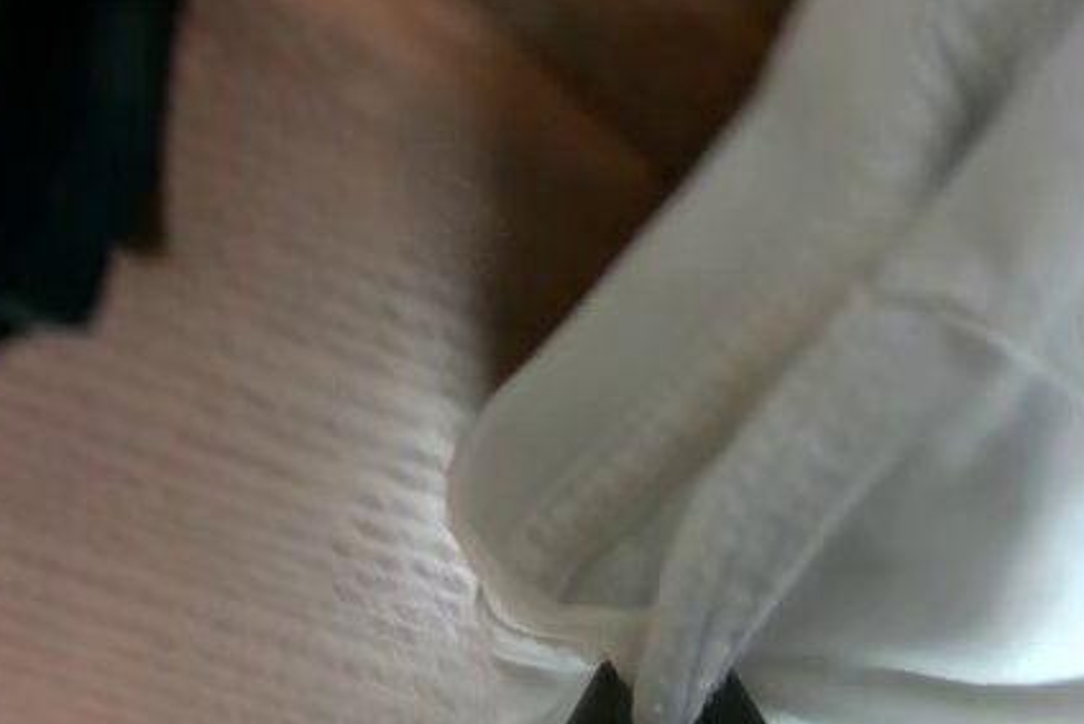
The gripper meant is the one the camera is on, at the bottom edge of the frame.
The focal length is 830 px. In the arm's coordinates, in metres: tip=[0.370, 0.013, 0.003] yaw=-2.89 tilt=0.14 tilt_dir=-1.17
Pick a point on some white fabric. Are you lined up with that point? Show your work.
White fabric: at (980, 446)
Going straight down, the gripper lands at: (661, 659)
Offset right in the image ≈ 0.036 m
Offset up in the image ≈ 0.028 m
Image right, in the arm's axes = (cos(yaw), sin(yaw)) = (cos(-2.89), sin(-2.89)) = (-0.969, -0.249)
Image up, in the arm's axes = (-sin(yaw), cos(yaw)) = (0.249, -0.969)
Move = offset right · image right + offset up · image up = 0.036 · (-0.969, -0.249) + 0.028 · (0.249, -0.969) = (-0.028, -0.036) m
Target = tip + move = (0.370, 0.013) + (-0.028, -0.036) = (0.342, -0.023) m
Length of the move = √((-0.028)² + (-0.036)²) = 0.046 m
Lined up (within 0.02 m)? 0.046 ≥ 0.02, so no
